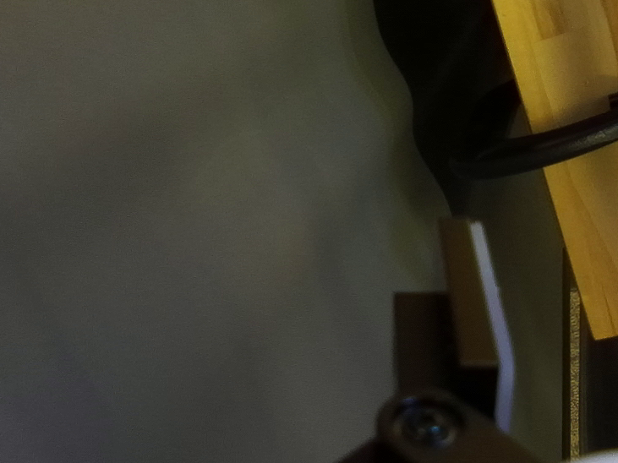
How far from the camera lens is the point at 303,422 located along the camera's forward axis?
381mm

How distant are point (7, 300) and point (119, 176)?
0.07m

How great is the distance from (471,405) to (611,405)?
439 mm

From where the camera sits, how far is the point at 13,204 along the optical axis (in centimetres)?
28.8

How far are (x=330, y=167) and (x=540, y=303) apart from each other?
0.17 meters

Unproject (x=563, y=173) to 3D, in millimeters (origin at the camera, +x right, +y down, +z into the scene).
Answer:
(143, -33, 501)

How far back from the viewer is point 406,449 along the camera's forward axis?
10.0cm

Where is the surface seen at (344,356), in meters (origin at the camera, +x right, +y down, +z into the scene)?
(0.017, 0.057, 0.415)

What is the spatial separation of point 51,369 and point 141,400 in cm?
3.8

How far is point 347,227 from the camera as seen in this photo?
17.28 inches

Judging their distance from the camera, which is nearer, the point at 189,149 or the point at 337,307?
the point at 189,149

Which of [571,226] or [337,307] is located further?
[571,226]

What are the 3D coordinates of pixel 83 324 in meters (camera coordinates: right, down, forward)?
(-0.073, 0.030, 0.299)

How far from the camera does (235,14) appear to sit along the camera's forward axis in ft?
1.32

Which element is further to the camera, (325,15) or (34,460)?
(325,15)

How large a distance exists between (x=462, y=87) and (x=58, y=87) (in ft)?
0.81

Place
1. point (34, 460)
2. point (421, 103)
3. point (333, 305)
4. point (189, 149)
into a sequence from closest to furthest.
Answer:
point (34, 460), point (189, 149), point (333, 305), point (421, 103)

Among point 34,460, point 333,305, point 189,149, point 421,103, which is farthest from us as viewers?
point 421,103

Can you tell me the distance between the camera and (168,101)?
0.35 metres

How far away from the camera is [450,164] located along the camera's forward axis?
1.615 ft

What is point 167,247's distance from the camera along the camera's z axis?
338mm

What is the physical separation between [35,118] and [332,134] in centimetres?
17.7

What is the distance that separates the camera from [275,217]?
1.298 feet
